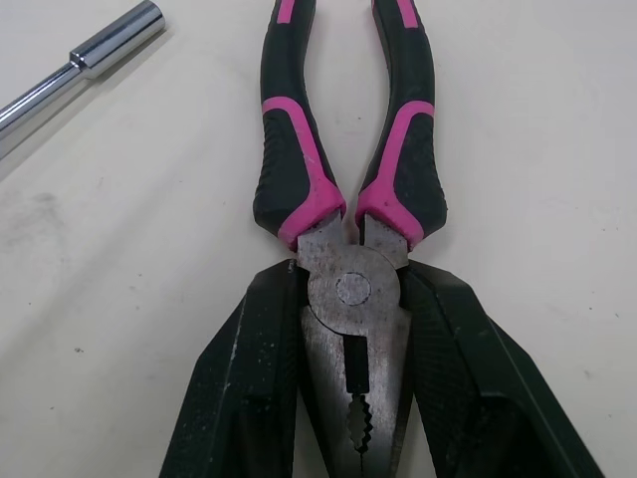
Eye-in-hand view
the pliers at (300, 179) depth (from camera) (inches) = 4
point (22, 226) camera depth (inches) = 4
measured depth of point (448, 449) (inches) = 3
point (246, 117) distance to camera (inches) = 5
